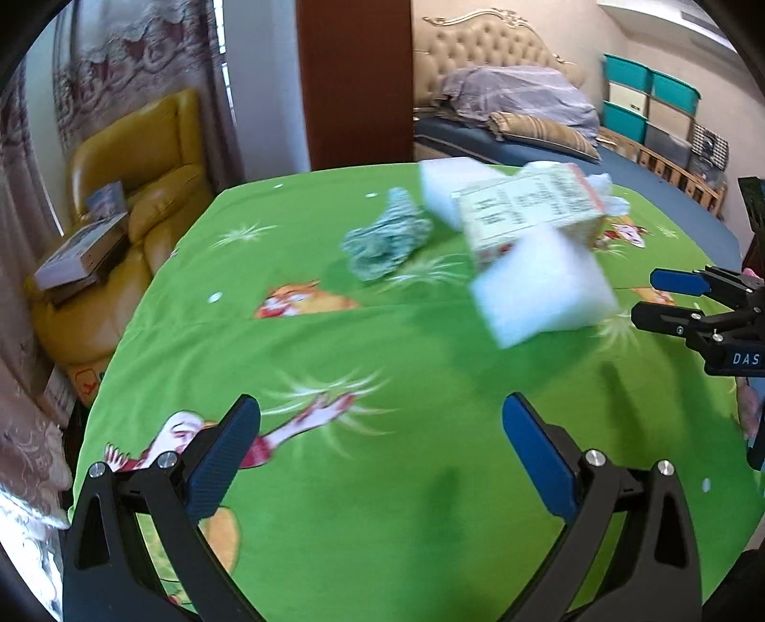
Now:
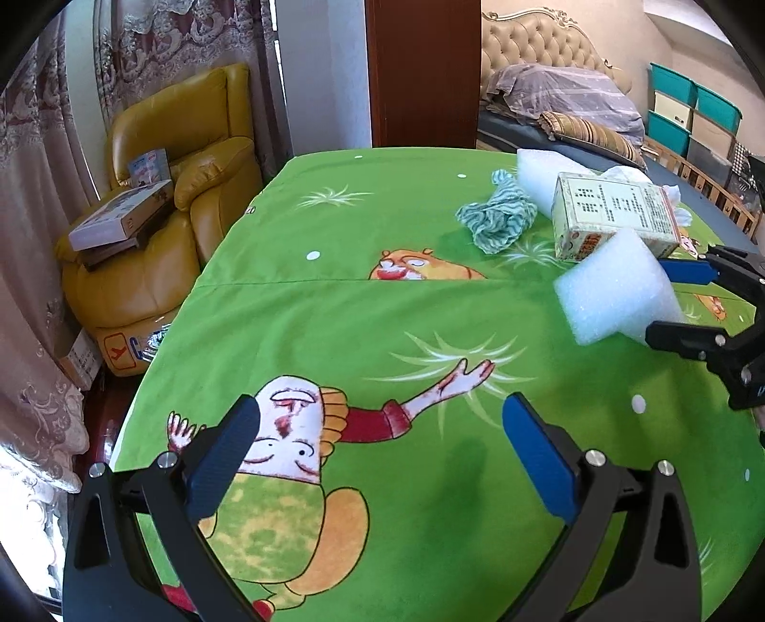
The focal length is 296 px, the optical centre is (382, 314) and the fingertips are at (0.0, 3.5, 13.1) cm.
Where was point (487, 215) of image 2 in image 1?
[367, 240]
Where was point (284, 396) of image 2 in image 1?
[180, 429]
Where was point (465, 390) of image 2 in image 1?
[320, 423]
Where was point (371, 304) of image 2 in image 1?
[251, 342]
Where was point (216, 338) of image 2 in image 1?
[138, 378]
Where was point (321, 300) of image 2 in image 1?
[213, 340]
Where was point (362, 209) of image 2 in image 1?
[265, 244]
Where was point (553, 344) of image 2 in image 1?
[428, 369]
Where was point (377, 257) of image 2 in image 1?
[265, 294]
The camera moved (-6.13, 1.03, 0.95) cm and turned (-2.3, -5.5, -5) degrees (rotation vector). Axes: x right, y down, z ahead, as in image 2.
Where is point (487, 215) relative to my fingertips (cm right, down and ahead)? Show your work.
Same point in image 1: (367, 240)
Lens distortion: too large to triangulate
Depth ≈ 19.5 cm
Right of the camera ≈ 7.6 cm
Down from the camera ≈ -7.2 cm
Offset = (right, down, depth) - fingertips = (7.6, -7.2, 19.5) - (0.0, 3.5, 13.1) = (7.6, -10.7, 6.4) cm
Between the fingers? no
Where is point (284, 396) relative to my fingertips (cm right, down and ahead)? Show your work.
Same point in image 1: (180, 429)
Lens distortion: too large to triangulate
Depth ≈ 13.8 cm
Right of the camera ≈ -4.9 cm
Down from the camera ≈ 4.1 cm
Offset = (right, down, depth) - fingertips = (-4.9, 4.1, 13.8) - (0.0, 3.5, 13.1) = (-4.9, 0.6, 0.7) cm
Between the fingers? maybe
